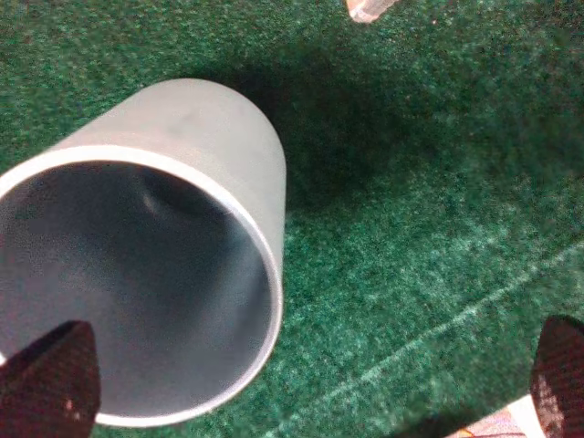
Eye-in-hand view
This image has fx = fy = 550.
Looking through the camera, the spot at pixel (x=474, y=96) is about 211 millimetres away.
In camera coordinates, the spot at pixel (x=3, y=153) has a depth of 222 millimetres.
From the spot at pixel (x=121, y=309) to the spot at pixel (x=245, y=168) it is 66 millimetres.
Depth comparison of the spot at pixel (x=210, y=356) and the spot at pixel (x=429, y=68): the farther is the spot at pixel (x=429, y=68).
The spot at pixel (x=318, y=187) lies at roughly 226 millimetres from the camera.
